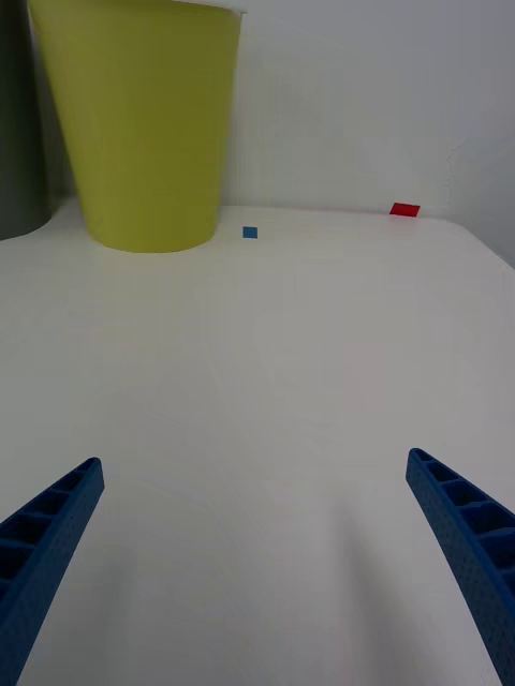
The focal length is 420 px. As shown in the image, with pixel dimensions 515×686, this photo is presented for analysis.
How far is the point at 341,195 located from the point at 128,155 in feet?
1.127

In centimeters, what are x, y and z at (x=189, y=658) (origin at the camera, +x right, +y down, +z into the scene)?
(-2.6, 12.8, 17.0)

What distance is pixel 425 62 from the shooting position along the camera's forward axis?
525 mm

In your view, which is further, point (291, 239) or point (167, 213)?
point (291, 239)

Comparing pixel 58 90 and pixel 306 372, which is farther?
pixel 58 90

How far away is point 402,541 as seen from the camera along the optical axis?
0.218m

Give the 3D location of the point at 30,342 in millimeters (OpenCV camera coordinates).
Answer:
(-173, -3, 326)

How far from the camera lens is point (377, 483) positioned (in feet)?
0.810

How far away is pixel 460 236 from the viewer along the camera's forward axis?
606 millimetres

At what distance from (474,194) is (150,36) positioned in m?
0.513

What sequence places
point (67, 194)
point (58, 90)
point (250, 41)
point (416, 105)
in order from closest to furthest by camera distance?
point (58, 90) → point (250, 41) → point (416, 105) → point (67, 194)

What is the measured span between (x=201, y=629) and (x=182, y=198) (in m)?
0.391

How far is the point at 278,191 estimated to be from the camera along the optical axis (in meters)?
0.625

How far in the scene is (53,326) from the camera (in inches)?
13.61

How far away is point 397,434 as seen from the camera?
0.920 ft

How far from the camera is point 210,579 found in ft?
0.643

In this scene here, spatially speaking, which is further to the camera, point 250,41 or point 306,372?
point 250,41

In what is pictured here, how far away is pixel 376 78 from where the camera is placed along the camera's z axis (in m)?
0.535

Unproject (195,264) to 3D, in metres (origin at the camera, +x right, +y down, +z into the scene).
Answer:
(-0.062, -0.089, 0.461)

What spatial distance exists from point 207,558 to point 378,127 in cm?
58.0

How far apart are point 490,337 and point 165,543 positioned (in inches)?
13.32

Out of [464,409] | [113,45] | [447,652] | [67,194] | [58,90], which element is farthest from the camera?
[67,194]

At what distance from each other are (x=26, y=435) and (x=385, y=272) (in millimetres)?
394
